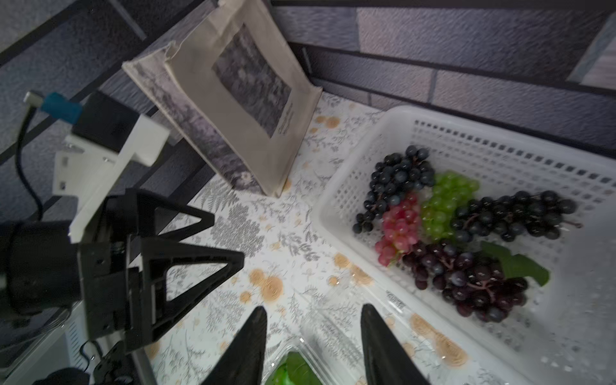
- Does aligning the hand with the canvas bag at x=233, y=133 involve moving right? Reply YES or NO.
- NO.
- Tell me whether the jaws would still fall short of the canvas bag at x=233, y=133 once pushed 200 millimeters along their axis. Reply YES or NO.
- YES.
